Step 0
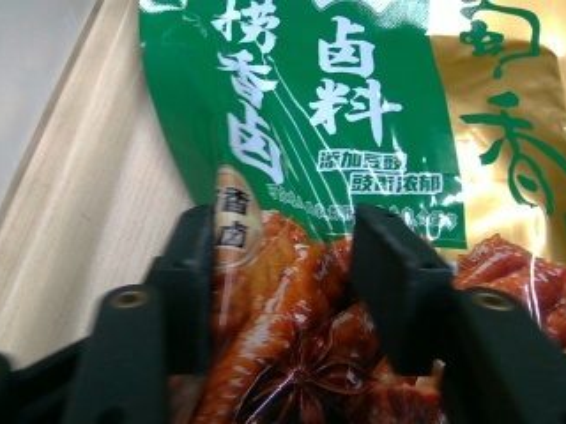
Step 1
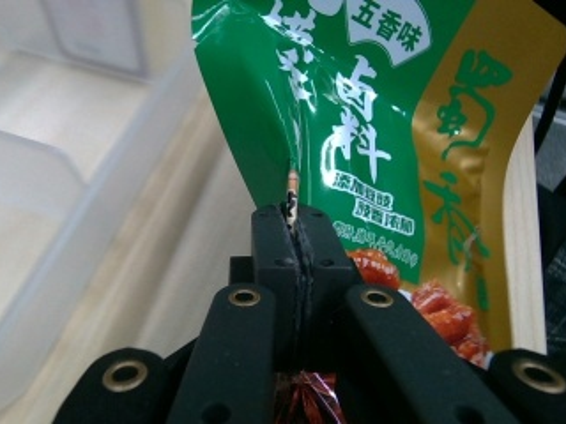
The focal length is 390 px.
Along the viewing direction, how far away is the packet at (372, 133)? 0.161 m.
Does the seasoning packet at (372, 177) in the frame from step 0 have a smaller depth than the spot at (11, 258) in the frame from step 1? Yes.
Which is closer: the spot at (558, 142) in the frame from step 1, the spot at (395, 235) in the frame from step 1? The spot at (395, 235) in the frame from step 1.
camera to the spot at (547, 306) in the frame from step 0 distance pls 0.098 m.
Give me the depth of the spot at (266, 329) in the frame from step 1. 0.063 m.
